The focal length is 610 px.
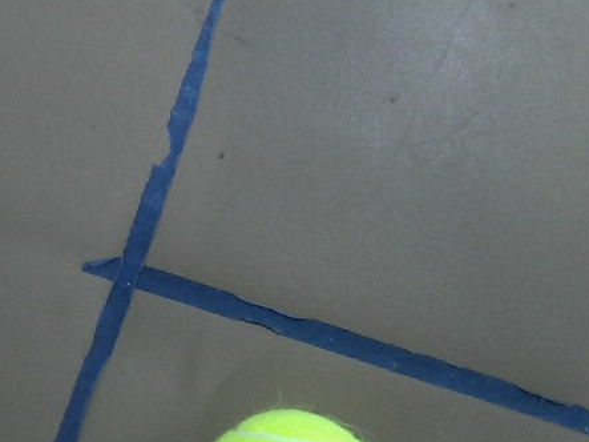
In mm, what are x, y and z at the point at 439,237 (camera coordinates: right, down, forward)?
(59, 7, 251)

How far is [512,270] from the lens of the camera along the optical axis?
0.249 meters

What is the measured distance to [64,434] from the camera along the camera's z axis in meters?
0.238

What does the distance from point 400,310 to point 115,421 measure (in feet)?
0.400

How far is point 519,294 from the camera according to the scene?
24.8 centimetres

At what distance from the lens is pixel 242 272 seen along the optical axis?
248mm

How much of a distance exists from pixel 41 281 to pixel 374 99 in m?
0.156

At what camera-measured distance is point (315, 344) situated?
243 millimetres

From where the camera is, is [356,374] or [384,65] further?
[384,65]

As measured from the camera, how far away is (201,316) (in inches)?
9.66

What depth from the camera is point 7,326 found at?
0.244 meters

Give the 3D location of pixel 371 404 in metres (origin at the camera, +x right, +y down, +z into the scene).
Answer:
(0.030, 0.072, 0.240)

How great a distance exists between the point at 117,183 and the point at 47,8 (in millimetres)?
83

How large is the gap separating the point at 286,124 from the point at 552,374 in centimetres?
14.6

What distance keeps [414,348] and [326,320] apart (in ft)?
0.120

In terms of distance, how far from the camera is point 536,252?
0.822ft

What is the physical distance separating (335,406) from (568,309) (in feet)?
0.330

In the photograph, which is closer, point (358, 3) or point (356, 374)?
point (356, 374)

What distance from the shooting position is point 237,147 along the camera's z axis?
25.6 centimetres

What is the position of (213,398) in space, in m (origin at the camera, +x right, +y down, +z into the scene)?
(-0.032, 0.070, 0.240)
